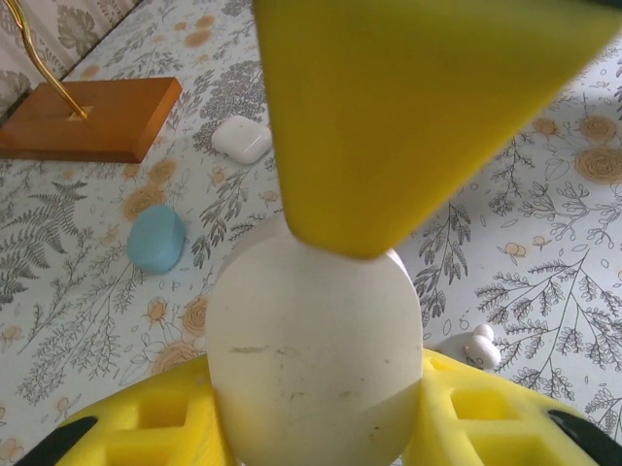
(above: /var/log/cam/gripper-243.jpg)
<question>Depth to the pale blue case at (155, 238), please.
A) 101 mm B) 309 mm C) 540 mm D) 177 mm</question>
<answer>B) 309 mm</answer>
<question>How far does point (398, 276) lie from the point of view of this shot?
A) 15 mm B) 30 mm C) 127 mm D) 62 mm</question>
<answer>D) 62 mm</answer>
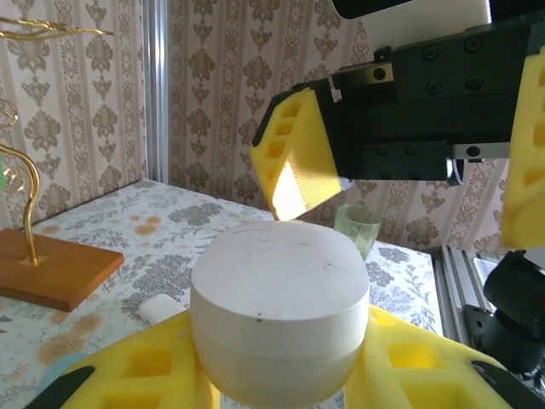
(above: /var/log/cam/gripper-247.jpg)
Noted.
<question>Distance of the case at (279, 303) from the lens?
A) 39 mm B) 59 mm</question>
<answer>B) 59 mm</answer>
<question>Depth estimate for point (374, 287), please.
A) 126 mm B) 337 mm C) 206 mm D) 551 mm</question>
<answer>D) 551 mm</answer>
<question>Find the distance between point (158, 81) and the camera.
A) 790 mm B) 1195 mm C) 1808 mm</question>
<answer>A) 790 mm</answer>
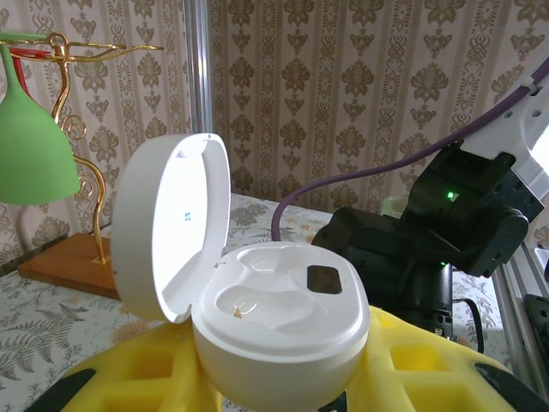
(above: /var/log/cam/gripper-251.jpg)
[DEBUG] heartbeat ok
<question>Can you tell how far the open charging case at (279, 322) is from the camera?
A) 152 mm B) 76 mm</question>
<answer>B) 76 mm</answer>
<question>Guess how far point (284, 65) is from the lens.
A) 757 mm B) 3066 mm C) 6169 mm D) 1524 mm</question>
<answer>A) 757 mm</answer>
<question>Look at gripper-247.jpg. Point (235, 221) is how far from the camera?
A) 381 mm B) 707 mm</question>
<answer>B) 707 mm</answer>
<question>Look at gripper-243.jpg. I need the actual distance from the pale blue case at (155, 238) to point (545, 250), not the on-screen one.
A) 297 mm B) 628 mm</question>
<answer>A) 297 mm</answer>
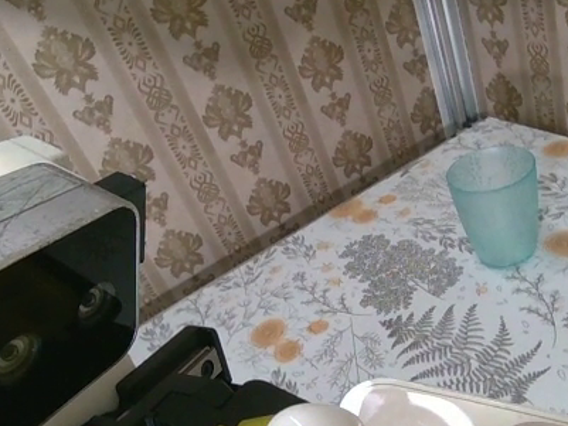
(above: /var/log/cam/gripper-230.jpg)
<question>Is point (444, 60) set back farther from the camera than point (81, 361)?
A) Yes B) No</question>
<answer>A) Yes</answer>
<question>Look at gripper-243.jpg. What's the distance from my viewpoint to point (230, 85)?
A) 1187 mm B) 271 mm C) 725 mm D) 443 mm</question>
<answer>D) 443 mm</answer>
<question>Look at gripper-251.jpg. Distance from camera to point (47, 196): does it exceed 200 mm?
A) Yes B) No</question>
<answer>A) Yes</answer>
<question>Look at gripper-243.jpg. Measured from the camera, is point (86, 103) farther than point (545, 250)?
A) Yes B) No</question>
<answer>A) Yes</answer>
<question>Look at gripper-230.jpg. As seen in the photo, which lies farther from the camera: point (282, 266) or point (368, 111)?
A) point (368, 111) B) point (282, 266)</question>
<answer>A) point (368, 111)</answer>
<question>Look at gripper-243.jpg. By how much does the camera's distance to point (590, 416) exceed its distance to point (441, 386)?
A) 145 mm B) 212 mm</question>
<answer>A) 145 mm</answer>
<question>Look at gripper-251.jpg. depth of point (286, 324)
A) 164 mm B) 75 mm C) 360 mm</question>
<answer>B) 75 mm</answer>
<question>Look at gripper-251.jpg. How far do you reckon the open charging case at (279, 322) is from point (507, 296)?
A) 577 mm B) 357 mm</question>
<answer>A) 577 mm</answer>
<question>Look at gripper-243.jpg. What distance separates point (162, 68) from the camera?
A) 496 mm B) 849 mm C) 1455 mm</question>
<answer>A) 496 mm</answer>
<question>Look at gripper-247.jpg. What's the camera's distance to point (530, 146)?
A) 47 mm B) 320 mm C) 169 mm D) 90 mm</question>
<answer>D) 90 mm</answer>
